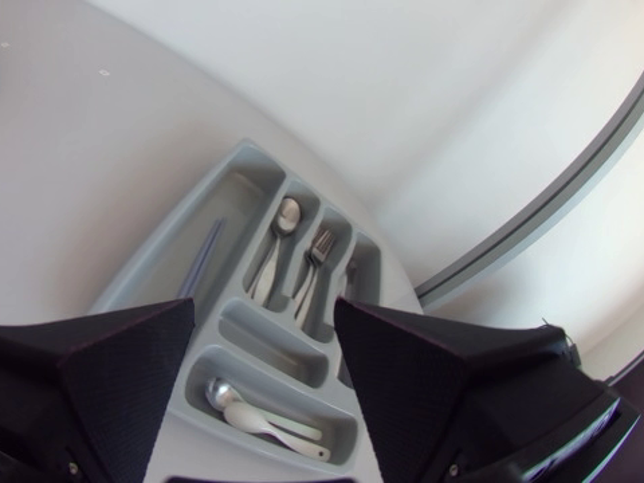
**Question:** From the camera, how far is the surface at column 463, row 192?
A. 282mm
B. 741mm
C. 174mm
D. 457mm
**Answer:** B. 741mm

**Question:** Estimate the distance from the camera to the white spoon at column 255, row 415.
A. 81mm
B. 418mm
C. 242mm
D. 140mm
**Answer:** C. 242mm

**Question:** Report the depth value at the fork at column 314, row 262.
A. 783mm
B. 437mm
C. 244mm
**Answer:** B. 437mm

**Question:** Estimate the distance from the camera to the surface at column 87, row 291.
A. 58mm
B. 109mm
C. 31mm
D. 205mm
**Answer:** D. 205mm

**Question:** How far is the fork at column 314, row 262 away from the white spoon at column 255, row 415?
A. 151mm
B. 238mm
**Answer:** B. 238mm

**Question:** Is distance camera to the surface at column 464, row 75 smaller than 300mm?
A. No
B. Yes
**Answer:** A. No

**Question:** is the surface at column 248, row 71 nearer to camera compared to the surface at column 67, row 385
A. No
B. Yes
**Answer:** A. No

